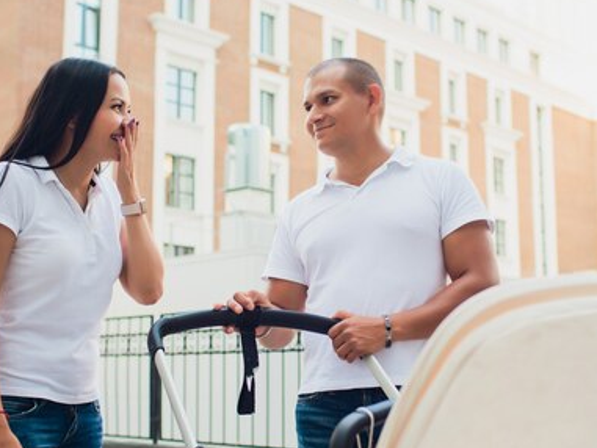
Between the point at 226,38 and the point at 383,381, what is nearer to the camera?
the point at 383,381

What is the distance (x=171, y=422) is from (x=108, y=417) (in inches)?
65.4

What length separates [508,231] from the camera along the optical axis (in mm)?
41894

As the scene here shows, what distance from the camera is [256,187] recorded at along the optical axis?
55.4 ft

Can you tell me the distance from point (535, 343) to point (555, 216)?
44893 millimetres

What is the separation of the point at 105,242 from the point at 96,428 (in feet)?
1.65

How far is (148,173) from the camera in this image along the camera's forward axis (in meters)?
27.5

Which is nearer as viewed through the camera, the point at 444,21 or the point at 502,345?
the point at 502,345

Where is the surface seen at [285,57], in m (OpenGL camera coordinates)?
(-0.45, 6.08, -32.54)

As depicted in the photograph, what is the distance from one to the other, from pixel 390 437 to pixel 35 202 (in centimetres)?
115

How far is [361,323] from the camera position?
2478mm

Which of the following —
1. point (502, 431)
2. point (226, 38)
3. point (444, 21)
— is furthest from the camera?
point (444, 21)

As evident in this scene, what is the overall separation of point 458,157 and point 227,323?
125 ft

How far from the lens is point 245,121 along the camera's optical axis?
30.5 metres

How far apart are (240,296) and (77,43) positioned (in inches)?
1012

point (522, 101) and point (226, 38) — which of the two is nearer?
point (226, 38)

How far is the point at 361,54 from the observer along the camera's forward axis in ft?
117

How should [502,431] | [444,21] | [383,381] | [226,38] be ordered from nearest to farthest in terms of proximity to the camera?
[502,431] → [383,381] → [226,38] → [444,21]

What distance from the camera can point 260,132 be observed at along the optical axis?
1946 cm

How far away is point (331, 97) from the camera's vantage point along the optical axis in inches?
114

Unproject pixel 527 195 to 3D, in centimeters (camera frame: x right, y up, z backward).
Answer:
(1130, 143, -4342)

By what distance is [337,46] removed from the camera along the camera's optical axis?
35.2 metres

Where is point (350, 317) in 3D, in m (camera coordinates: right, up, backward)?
(0.15, -0.26, -2.50)
